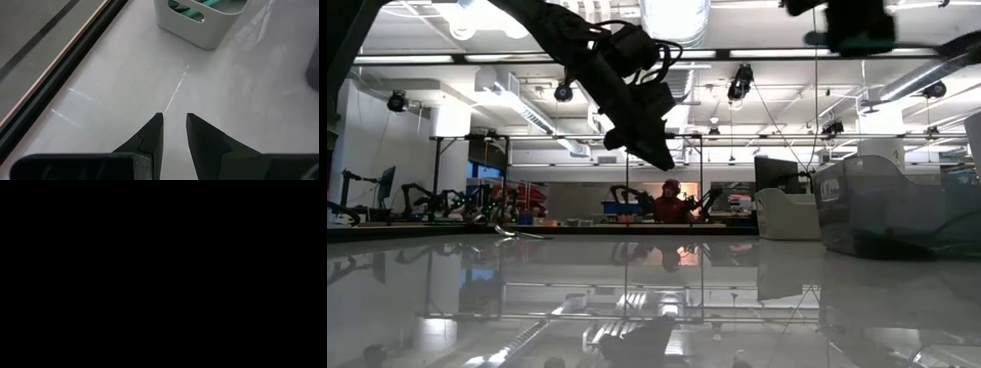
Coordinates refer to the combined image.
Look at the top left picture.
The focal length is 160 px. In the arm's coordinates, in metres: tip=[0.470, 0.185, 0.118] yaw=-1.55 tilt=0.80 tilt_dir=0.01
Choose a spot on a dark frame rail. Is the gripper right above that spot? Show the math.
Dark frame rail: pixel (60, 60)
Spot straight below the gripper: (168, 144)
Gap right in the picture ≈ -0.164 m
Gap up in the picture ≈ 0.120 m
Picture right, in the arm's axes = (cos(yaw), sin(yaw)) = (cos(-1.55), sin(-1.55)) = (0.021, -1.000)
Picture up, in the arm's axes = (-sin(yaw), cos(yaw)) = (1.000, 0.021)
Move = gap right × picture right + gap up × picture up = -0.164 × (0.021, -1.000) + 0.120 × (1.000, 0.021) = (0.117, 0.167) m
Target = tip + move = (0.470, 0.185) + (0.117, 0.167) = (0.587, 0.352) m
Length of the move = √(0.117² + 0.167²) = 0.204 m
Lined up (within 0.02 m)? 0.204 ≥ 0.02, so no
